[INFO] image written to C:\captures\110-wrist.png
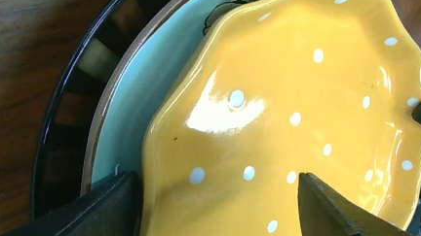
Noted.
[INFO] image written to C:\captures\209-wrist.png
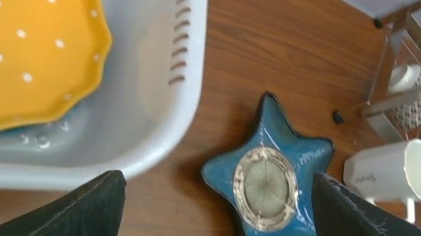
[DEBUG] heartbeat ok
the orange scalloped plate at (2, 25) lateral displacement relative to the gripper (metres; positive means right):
-0.192
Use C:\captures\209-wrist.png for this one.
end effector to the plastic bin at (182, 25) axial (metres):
0.175
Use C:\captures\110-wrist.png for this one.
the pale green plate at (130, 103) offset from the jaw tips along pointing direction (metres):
0.012
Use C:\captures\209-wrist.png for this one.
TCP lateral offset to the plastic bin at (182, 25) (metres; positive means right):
-0.035
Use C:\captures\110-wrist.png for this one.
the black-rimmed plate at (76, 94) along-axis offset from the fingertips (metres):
0.011
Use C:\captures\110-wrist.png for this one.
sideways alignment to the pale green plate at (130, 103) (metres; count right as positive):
-0.030
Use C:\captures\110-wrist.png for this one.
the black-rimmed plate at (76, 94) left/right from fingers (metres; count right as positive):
-0.047
